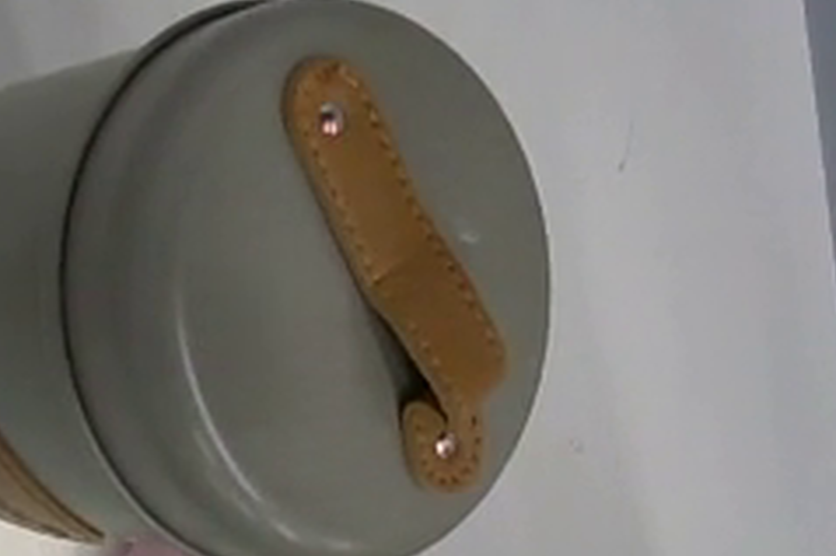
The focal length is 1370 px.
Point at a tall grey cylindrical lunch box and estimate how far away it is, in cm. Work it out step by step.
Pixel: (204, 291)
Edge pixels: (152, 43), (152, 536)
Size in pixels = 536 - 43 = 493 px
Actual size ≈ 8.5 cm
Distance from the camera = focal length × actual size / size in pixels = 1370 × 8.5 / 493 = 23.6 cm
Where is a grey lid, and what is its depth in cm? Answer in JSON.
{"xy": [243, 386], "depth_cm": 22.7}
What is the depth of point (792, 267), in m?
0.678
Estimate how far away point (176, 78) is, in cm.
22.3
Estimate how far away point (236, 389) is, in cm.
22.6
